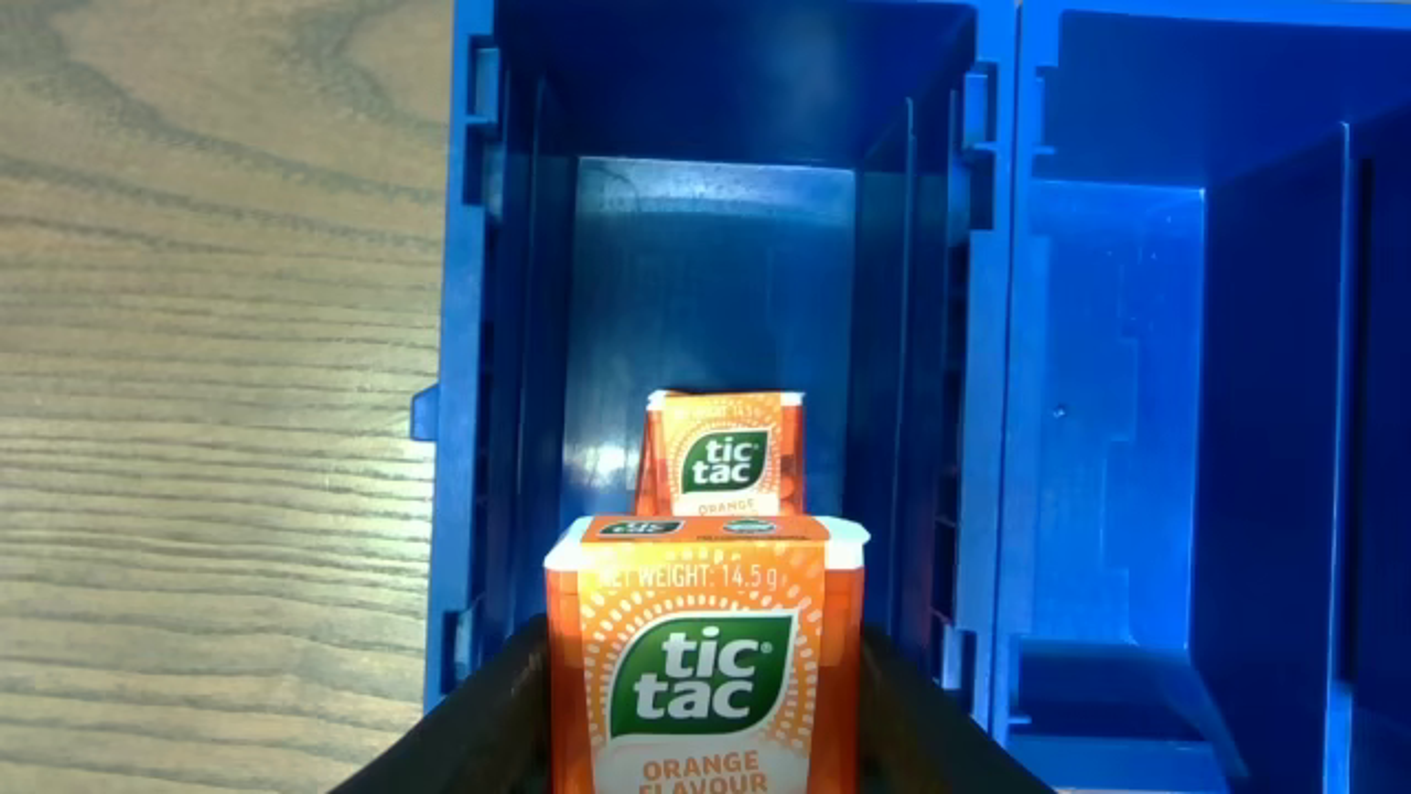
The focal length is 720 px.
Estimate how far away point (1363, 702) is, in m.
0.16
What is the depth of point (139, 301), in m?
0.21
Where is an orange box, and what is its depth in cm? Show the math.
Pixel: (702, 605)
Edges: (552, 655), (858, 655)
Span in pixels = 858 - 552 = 306 px
Actual span ≈ 3.2 cm
Distance from the camera = focal length · actual span / span in pixels = 720 · 3.2 / 306 = 7.5 cm
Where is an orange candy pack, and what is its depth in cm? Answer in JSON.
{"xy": [722, 440], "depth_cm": 15.4}
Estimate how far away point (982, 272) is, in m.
0.12
